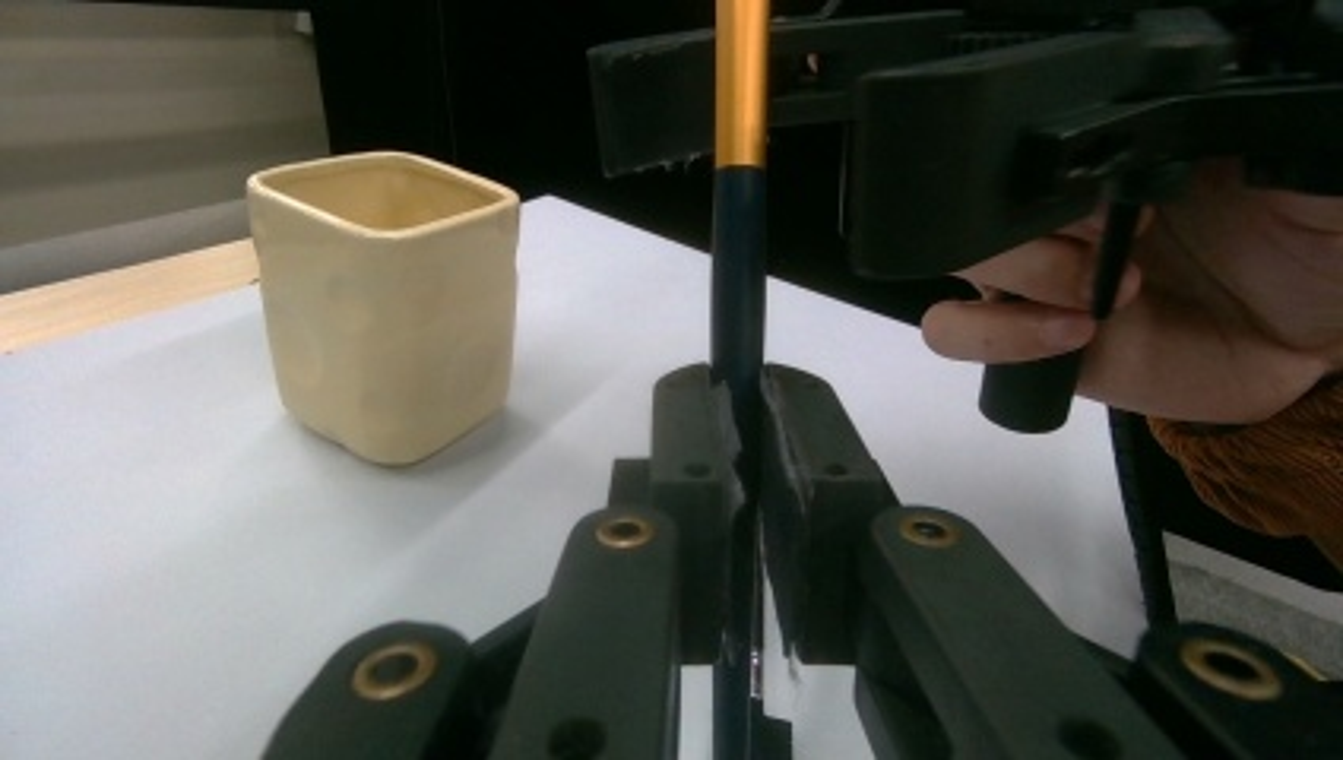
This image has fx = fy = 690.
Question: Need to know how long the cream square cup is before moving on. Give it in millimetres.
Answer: 137

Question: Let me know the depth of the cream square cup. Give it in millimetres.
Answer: 271

